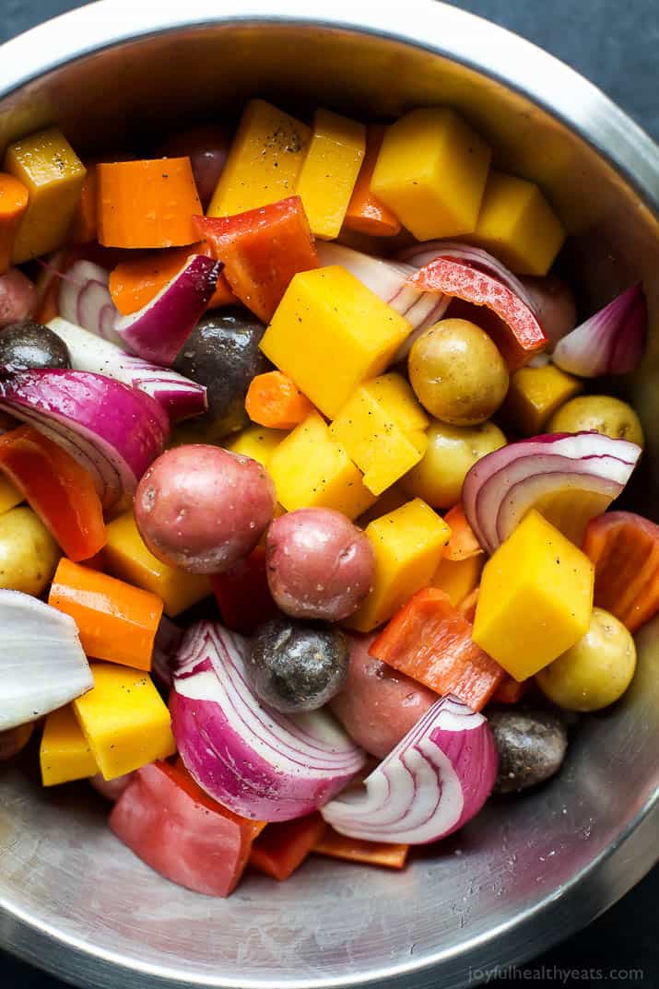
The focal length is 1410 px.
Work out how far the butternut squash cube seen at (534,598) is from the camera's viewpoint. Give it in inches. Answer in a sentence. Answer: Looking through the camera, the butternut squash cube seen at (534,598) is about 14.4 inches away.
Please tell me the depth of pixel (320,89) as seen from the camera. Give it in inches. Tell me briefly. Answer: Pixel (320,89) is at a depth of 15.1 inches.
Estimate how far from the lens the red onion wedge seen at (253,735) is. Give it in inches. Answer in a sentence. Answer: Along the camera's viewing axis, the red onion wedge seen at (253,735) is 15.0 inches out.
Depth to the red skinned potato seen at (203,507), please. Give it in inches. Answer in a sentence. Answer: The red skinned potato seen at (203,507) appears at a camera distance of 14.0 inches.
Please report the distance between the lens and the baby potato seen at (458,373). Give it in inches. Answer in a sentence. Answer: Along the camera's viewing axis, the baby potato seen at (458,373) is 14.7 inches out.
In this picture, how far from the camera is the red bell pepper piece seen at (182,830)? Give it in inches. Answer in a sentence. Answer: Looking through the camera, the red bell pepper piece seen at (182,830) is about 15.5 inches away.
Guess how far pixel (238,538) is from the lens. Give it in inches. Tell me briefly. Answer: Measured from the camera, pixel (238,538) is 14.3 inches away.
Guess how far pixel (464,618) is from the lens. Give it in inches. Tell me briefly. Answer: Pixel (464,618) sits 15.3 inches from the camera.
